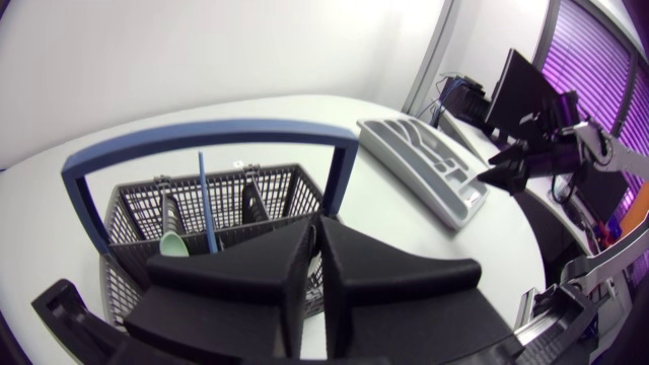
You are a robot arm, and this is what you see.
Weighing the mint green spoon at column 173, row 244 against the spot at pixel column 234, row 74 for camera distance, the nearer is the mint green spoon at column 173, row 244.
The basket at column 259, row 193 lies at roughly 24 cm from the camera.
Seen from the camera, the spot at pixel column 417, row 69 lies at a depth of 119 cm.
